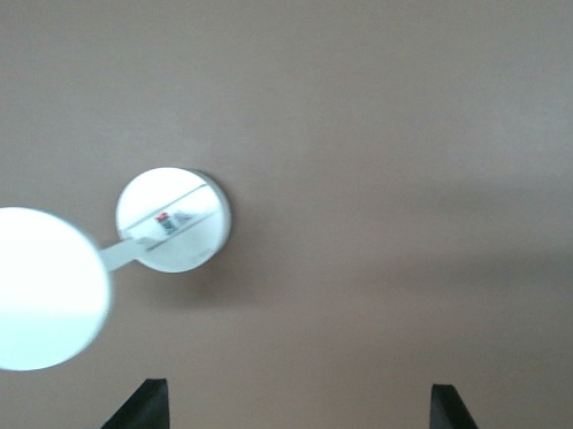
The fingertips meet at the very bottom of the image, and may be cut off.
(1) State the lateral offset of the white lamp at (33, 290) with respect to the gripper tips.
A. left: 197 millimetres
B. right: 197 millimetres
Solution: A. left: 197 millimetres
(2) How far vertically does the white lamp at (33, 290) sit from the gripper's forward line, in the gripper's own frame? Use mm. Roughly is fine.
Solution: Up: 14 millimetres
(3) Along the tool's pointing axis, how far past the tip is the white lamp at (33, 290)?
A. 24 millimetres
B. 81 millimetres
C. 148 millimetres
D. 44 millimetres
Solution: C. 148 millimetres
